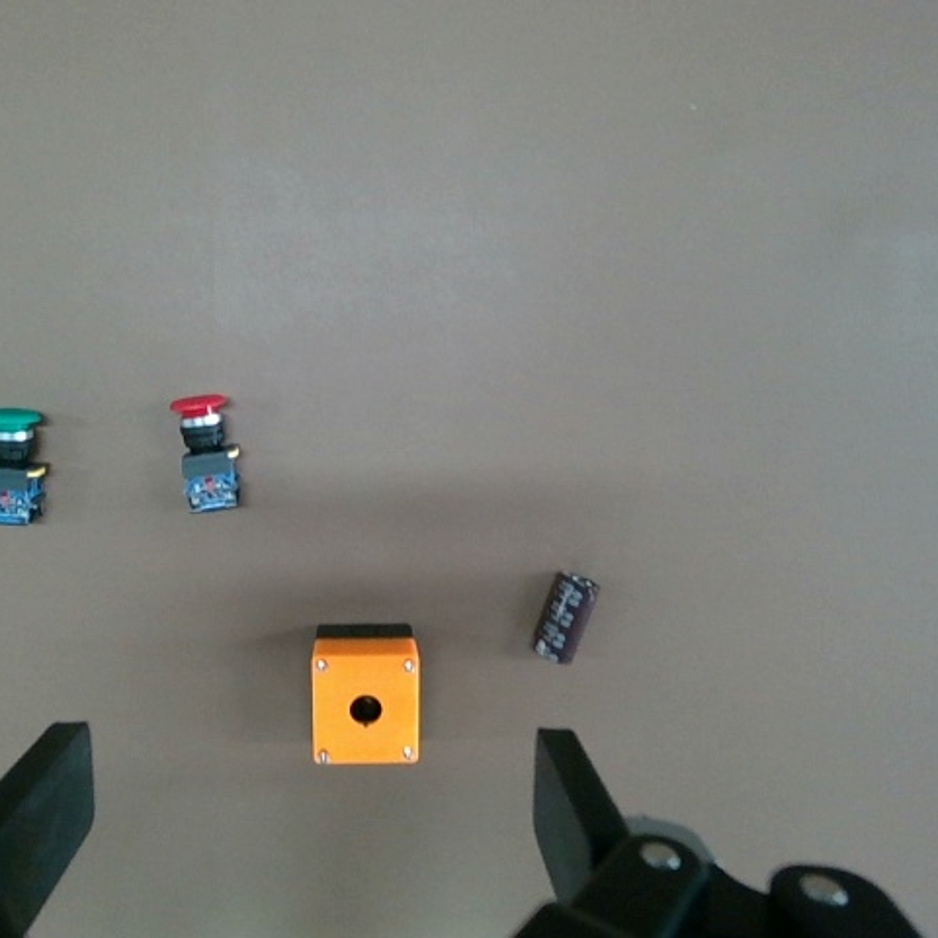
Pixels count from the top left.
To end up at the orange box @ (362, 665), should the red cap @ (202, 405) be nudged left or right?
right

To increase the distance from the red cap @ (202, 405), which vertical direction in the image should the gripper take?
down

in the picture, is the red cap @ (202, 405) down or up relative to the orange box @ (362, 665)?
up

